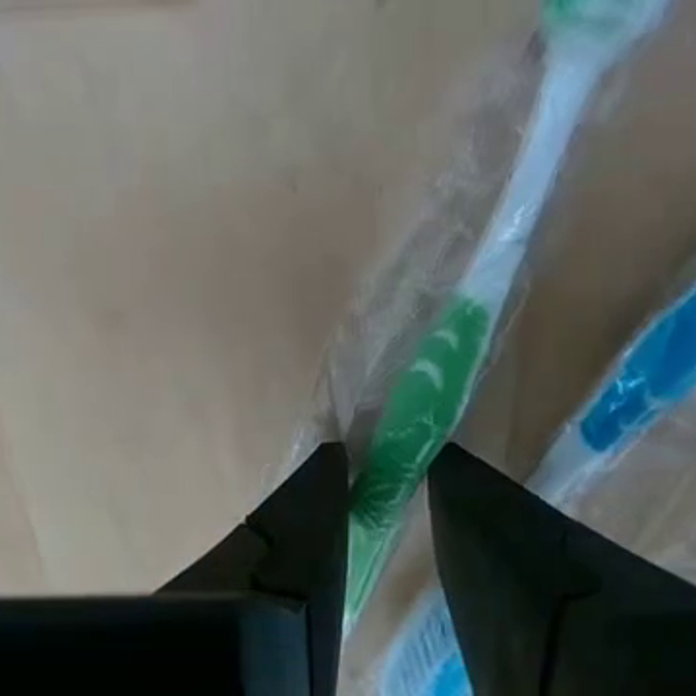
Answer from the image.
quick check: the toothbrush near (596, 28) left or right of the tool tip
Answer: right
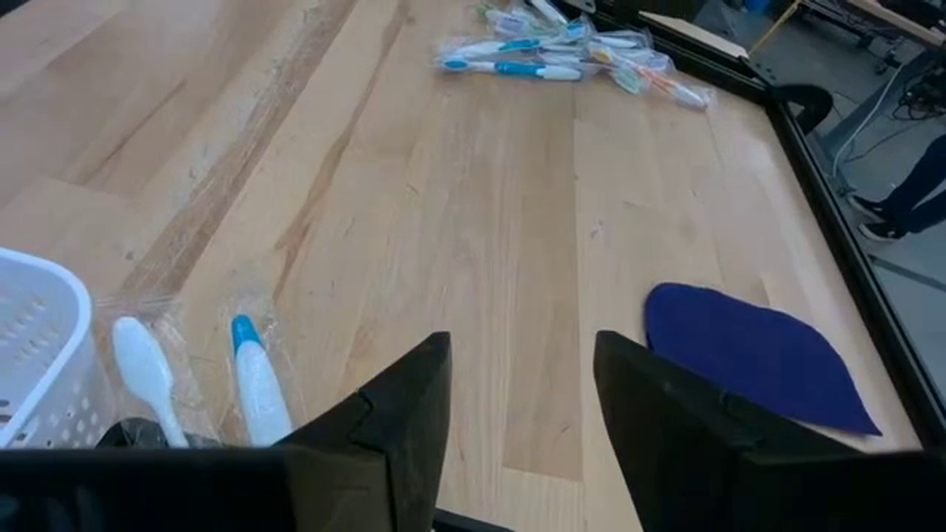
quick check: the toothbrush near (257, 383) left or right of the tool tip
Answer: left
